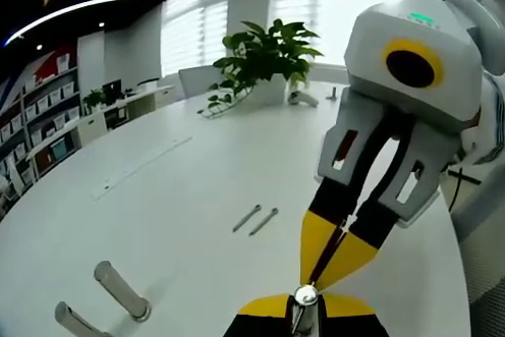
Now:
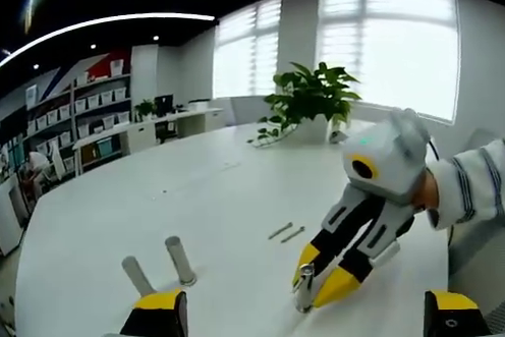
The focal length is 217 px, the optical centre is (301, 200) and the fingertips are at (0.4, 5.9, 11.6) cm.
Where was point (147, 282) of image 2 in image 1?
[92, 328]
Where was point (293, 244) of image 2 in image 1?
[266, 234]
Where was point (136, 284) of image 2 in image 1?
[80, 335]
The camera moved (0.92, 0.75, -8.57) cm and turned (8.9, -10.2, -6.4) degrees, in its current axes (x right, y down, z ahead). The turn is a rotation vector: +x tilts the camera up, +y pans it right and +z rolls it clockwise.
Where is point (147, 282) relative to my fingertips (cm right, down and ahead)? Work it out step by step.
Same point in image 1: (92, 328)
Lens distortion: too large to triangulate
Depth by eye ≈ 18.7 cm
Right of the camera ≈ -17.5 cm
Down from the camera ≈ 9.4 cm
From the fingertips = (right, down, depth) - fingertips = (-17.5, 9.4, 18.7) - (0.4, 5.9, 11.6) = (-17.9, 3.5, 7.1) cm
Between the fingers? no
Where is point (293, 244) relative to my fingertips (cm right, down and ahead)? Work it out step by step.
Same point in image 1: (266, 234)
Lens distortion: small
Corrected for the turn = (266, 234) rotated by (-8.9, 10.2, 6.4) degrees = (299, 267)
Parallax in y = 267 - 244 = 23 px
Pixels from centre = 267 - 200 = 67 px
Depth = (focal length · move down - pixels from centre · move ahead) / parallax = (217 · 0.75 - 67 · (-8.57)) / 23 = (162.75 - (-574.19)) / 23 = 736.94 / 23 = 32.0 cm
Right of the camera ≈ -1.2 cm
Down from the camera ≈ 6.7 cm
From the fingertips = (right, down, depth) - fingertips = (-1.2, 6.7, 32.0) - (0.4, 5.9, 11.6) = (-1.6, 0.8, 20.4) cm
Between the fingers? no
